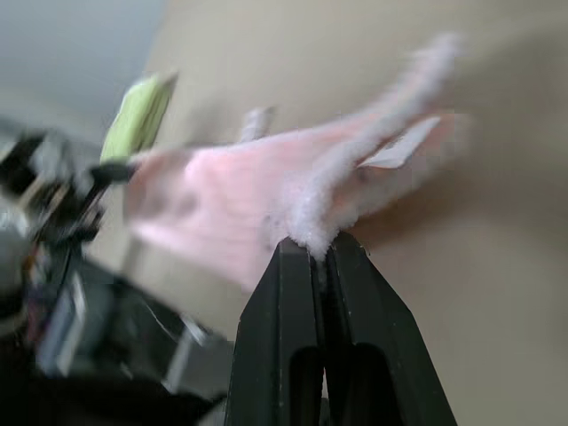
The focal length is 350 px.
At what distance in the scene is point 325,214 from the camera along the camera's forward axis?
0.086 meters

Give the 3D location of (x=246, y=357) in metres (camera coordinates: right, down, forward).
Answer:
(-0.006, 0.024, 0.059)

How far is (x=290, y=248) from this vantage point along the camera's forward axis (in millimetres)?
78

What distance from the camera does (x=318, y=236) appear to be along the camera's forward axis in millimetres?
81

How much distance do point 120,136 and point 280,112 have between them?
16.83 inches

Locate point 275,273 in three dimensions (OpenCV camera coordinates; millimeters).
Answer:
(-1, 13, 73)

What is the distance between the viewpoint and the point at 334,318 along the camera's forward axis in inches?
2.63

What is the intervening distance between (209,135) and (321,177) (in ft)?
1.028

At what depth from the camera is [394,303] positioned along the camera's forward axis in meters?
0.067

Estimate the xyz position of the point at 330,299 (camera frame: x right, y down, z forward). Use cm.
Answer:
(1.0, 1.8, 7.1)

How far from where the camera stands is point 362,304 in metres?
0.064

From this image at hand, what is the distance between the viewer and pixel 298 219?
0.085m

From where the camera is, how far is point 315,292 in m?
0.069

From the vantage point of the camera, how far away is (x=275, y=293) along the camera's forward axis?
0.224 ft

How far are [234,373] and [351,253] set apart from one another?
0.113 ft
